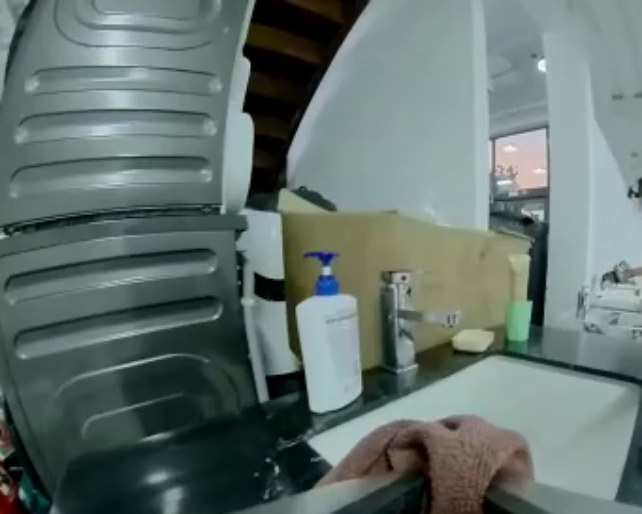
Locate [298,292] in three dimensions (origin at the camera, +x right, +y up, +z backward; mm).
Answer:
(-64, -97, -822)

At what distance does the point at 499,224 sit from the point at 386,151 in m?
0.678

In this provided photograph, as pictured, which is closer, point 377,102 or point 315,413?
point 315,413

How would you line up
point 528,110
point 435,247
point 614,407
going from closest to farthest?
1. point 614,407
2. point 435,247
3. point 528,110

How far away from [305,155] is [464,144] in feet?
4.826

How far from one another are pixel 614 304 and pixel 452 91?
1.716 metres

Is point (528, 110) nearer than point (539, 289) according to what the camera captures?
No

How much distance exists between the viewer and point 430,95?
3.852 ft

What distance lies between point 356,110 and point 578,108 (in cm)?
131.6

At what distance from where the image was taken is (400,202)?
52.38 inches

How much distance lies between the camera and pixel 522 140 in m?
6.040

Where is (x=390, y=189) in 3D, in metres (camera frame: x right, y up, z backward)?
(0.321, 0.338, -1.390)

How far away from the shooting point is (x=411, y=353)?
444 millimetres

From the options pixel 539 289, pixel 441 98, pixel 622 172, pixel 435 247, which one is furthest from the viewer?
pixel 622 172

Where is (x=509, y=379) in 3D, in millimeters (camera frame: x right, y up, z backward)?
(297, -195, -361)

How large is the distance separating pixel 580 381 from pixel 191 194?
787 mm

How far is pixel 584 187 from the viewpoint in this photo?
1.161 m

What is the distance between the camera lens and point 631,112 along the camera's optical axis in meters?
1.778

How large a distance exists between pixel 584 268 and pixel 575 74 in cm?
124.1

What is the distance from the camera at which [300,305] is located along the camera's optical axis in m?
0.353

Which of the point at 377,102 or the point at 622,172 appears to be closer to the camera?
the point at 377,102

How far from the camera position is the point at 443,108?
110.5 centimetres

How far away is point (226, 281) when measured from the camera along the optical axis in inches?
24.57
